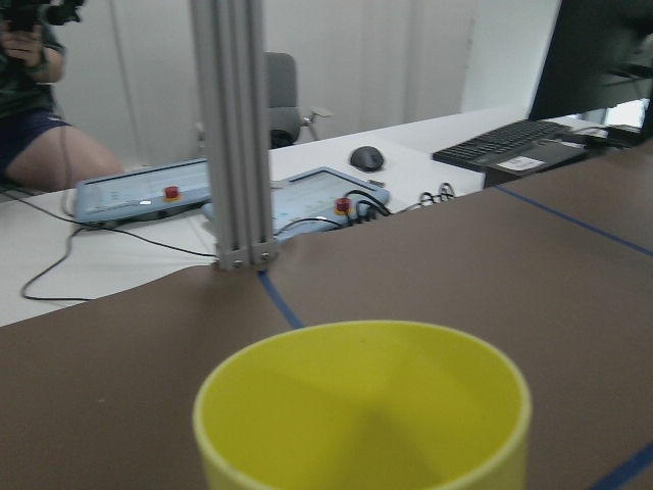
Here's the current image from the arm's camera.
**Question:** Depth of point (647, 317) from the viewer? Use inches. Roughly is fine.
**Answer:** 17 inches

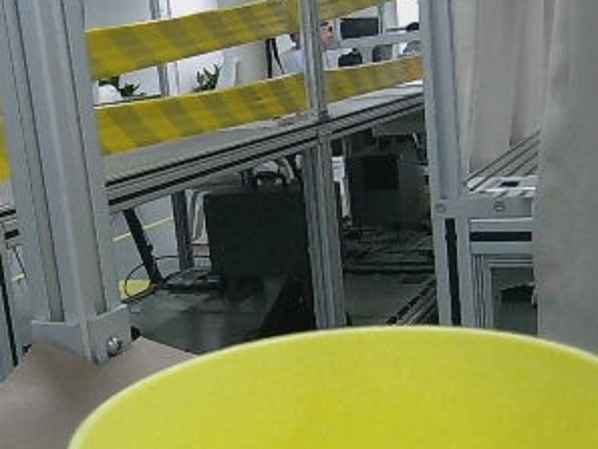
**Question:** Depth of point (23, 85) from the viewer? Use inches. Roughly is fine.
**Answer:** 15 inches

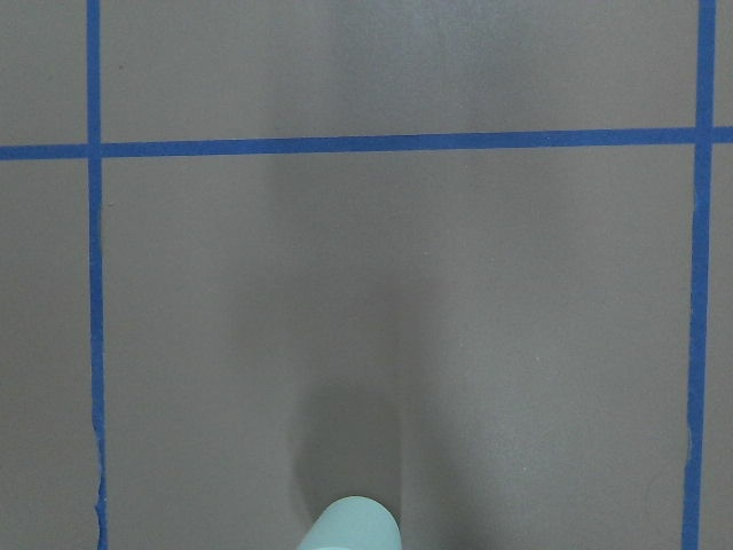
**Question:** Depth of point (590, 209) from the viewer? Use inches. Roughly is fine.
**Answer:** 13 inches

